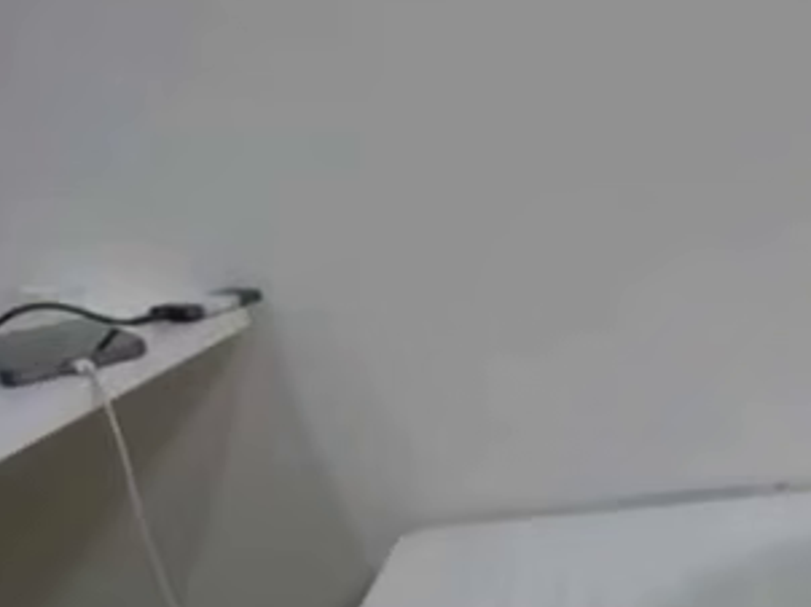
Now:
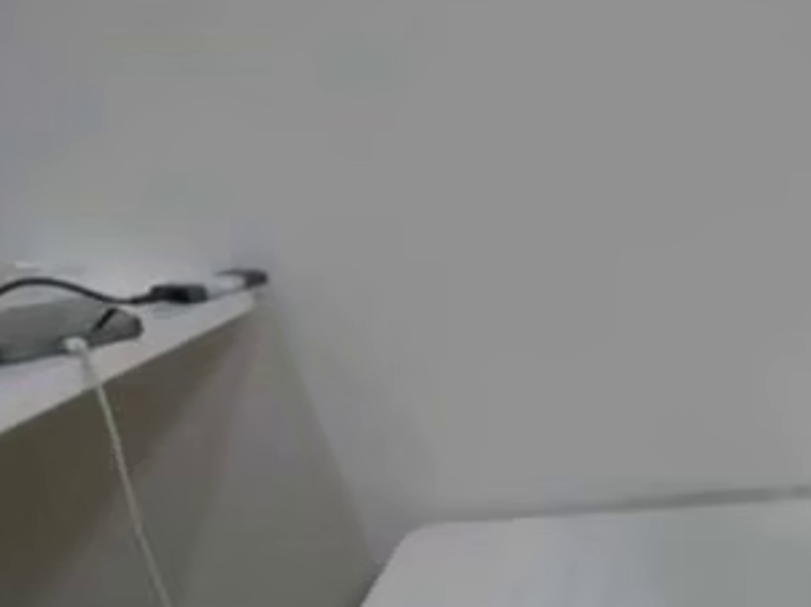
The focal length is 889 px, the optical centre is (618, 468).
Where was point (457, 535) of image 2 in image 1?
[451, 537]
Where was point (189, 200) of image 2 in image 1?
[184, 221]
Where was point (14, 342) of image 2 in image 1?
[25, 365]
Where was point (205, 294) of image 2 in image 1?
[203, 312]
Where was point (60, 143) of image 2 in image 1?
[58, 169]
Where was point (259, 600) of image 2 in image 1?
[260, 605]
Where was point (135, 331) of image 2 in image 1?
[138, 351]
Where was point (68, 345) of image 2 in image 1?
[76, 366]
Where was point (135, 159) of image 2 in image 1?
[131, 183]
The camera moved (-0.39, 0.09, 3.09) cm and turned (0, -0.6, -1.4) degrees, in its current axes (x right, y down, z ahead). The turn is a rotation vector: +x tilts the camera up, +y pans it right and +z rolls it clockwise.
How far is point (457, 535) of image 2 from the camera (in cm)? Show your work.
In image 1: (451, 537)
Lens distortion: small
Corrected for the turn = (451, 537) rotated by (0, 0.6, 1.4) degrees = (459, 533)
Disparity in x = 459 - 457 = 2 px, too small to triangulate
Depth ~ 73.6 cm
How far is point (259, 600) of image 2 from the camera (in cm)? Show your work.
In image 1: (260, 605)
Lens distortion: small
Corrected for the turn = (260, 605) rotated by (0, 0.6, 1.4) degrees = (268, 596)
Disparity in x = 268 - 259 = 9 px, too small to triangulate
Depth ~ 81.8 cm
